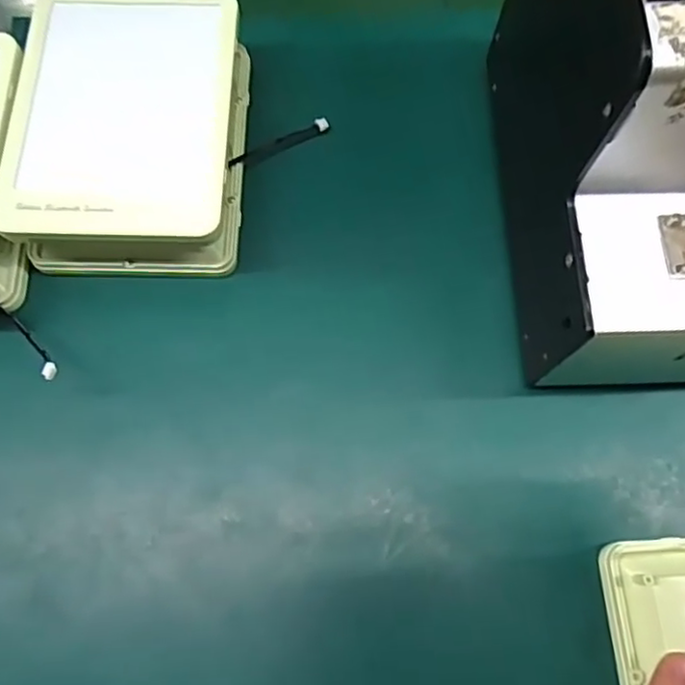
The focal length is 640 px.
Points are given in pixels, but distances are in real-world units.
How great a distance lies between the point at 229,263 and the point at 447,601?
0.599 feet

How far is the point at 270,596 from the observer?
0.263m

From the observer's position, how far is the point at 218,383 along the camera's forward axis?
0.976 ft

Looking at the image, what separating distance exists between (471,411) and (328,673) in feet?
0.412

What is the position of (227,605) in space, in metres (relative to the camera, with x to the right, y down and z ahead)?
(-0.047, 0.108, 0.262)

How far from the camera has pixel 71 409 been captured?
0.994 feet

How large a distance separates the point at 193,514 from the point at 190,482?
1.4 cm

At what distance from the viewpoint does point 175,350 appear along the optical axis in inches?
12.00

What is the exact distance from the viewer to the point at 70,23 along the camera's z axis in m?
0.308

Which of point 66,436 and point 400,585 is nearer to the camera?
point 400,585

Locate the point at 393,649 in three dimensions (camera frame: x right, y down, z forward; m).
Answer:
(0.021, 0.126, 0.261)

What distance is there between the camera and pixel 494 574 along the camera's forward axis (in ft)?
0.901

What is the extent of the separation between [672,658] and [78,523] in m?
0.245

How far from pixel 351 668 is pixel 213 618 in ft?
0.196

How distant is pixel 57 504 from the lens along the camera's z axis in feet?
0.917

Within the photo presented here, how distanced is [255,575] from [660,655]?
0.162 meters

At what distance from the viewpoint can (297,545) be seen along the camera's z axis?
0.271 metres

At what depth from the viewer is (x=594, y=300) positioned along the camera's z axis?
0.744ft

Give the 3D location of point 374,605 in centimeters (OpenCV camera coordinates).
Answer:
(1.3, 10.9, 26.5)

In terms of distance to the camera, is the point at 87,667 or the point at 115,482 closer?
the point at 87,667
